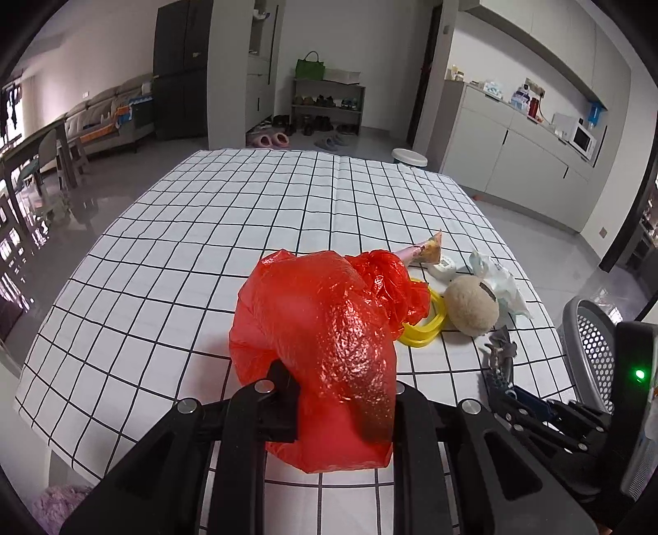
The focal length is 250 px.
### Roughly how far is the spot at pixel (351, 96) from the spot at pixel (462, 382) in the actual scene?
300.9 centimeters

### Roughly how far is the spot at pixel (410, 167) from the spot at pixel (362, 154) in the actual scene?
163.3 centimeters

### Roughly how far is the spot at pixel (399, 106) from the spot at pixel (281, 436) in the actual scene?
325.8 centimeters

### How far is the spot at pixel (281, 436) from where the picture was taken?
6.4 centimeters

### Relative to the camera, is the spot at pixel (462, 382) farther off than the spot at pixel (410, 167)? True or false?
False

